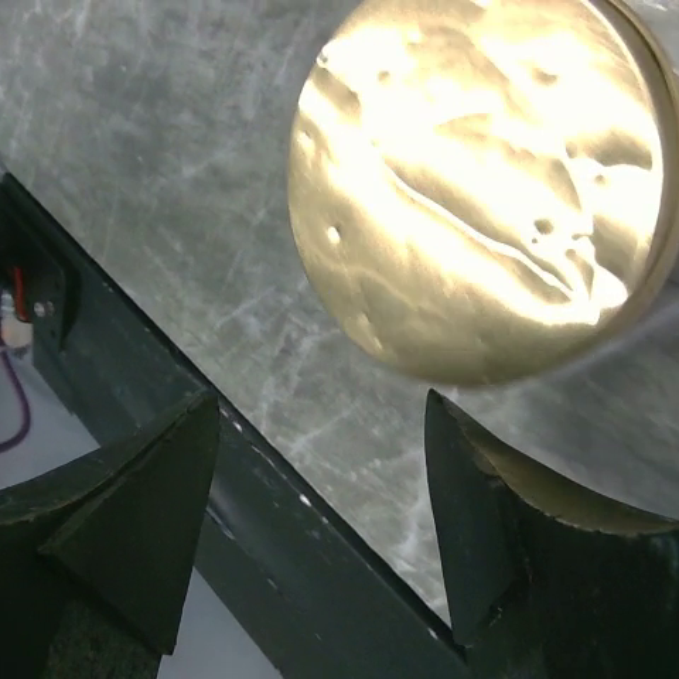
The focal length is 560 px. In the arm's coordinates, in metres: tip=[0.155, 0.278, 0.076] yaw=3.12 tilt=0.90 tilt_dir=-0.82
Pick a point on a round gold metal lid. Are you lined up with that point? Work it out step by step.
Round gold metal lid: pixel (490, 170)
Spot straight below the gripper: (446, 350)
Gap right in the image ≈ 0.046 m
Gap up in the image ≈ 0.060 m
Image right, in the arm's axes = (cos(yaw), sin(yaw)) = (cos(3.12), sin(3.12)) = (-1.000, 0.022)
Image up, in the arm's axes = (-sin(yaw), cos(yaw)) = (-0.022, -1.000)
Move = gap right * image right + gap up * image up = 0.046 * (-1.000, 0.022) + 0.060 * (-0.022, -1.000) = (-0.047, -0.059) m
Goal = tip + move = (0.155, 0.278) + (-0.047, -0.059) = (0.108, 0.219) m
Distance to move = sqrt((-0.047)^2 + (-0.059)^2) = 0.075 m
Lined up (within 0.02 m)? 0.075 >= 0.02, so no
